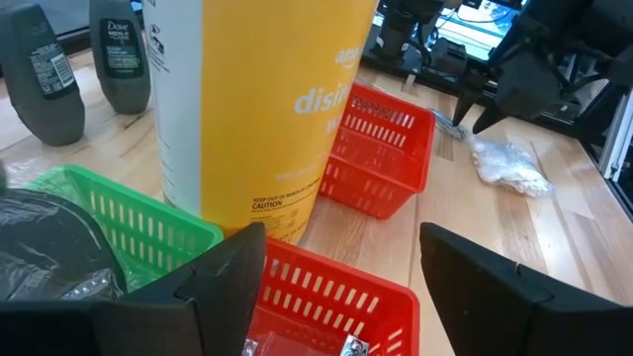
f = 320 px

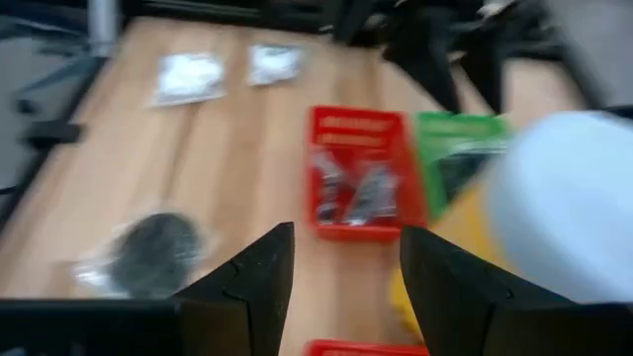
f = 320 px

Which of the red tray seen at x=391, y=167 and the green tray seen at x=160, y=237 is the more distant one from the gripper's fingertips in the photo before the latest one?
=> red tray
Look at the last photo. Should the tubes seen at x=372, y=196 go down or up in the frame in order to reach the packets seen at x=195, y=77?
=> up
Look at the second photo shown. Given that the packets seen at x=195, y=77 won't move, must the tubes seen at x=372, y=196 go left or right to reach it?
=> left
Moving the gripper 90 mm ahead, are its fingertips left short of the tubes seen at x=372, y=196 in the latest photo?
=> Yep.
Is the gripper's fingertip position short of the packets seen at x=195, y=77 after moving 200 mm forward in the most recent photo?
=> Yep.
